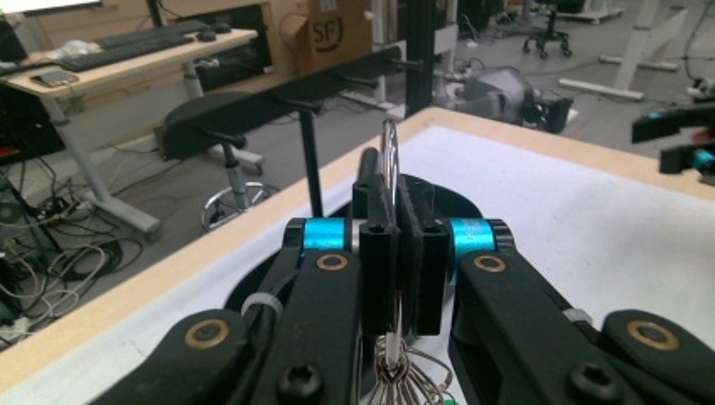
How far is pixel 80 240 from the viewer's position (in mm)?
1469

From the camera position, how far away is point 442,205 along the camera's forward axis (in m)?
0.440

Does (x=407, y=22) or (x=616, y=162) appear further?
(x=407, y=22)

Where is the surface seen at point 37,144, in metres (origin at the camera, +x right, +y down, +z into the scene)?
(-1.810, -0.329, 2.054)

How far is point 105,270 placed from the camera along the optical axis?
4.362ft

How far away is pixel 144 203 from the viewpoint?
167.0cm

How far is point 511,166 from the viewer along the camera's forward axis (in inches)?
20.55

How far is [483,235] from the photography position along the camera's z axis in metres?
0.086

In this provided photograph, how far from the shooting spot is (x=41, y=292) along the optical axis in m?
1.239

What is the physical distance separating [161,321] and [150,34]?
58.56 inches

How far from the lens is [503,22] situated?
3650 mm

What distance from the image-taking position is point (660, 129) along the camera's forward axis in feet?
1.086

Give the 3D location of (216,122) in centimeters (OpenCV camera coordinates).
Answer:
(-9.1, -5.2, 23.6)

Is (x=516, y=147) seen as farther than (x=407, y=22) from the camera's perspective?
No

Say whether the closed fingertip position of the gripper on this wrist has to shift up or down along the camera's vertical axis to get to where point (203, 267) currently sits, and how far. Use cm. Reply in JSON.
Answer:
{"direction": "down", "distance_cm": 6.6}

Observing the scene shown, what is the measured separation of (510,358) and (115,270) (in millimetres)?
1577

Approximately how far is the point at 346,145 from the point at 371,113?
1.442ft

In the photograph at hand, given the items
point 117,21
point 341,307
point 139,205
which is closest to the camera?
point 341,307

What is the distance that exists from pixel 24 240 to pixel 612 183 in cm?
170.6

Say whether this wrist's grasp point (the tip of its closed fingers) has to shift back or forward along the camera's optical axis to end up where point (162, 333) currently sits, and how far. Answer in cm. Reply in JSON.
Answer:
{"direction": "forward", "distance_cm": 21.9}

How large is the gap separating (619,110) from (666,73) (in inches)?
31.45

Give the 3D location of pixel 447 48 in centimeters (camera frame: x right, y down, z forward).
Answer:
(62.1, -106.6, 252.2)

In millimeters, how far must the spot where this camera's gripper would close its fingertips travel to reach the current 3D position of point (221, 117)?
171

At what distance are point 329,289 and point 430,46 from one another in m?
1.433

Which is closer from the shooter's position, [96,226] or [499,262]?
[499,262]

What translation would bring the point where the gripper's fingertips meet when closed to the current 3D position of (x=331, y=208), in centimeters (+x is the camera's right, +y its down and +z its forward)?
(-4.4, 0.0, 36.1)

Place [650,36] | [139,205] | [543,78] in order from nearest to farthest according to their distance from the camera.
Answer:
[139,205], [650,36], [543,78]
